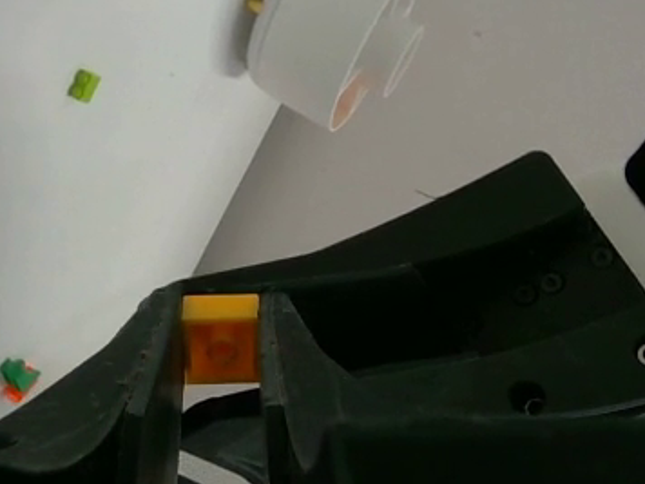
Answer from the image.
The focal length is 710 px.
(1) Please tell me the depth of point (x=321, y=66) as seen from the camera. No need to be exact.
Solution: 0.51 meters
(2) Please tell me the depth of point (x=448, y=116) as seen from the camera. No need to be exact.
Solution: 0.83 meters
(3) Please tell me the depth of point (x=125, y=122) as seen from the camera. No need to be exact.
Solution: 0.44 meters
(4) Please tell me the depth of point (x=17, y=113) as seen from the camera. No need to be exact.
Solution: 0.32 meters
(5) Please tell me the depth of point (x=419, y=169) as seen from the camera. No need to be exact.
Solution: 0.85 meters
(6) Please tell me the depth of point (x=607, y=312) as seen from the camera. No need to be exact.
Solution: 0.20 meters
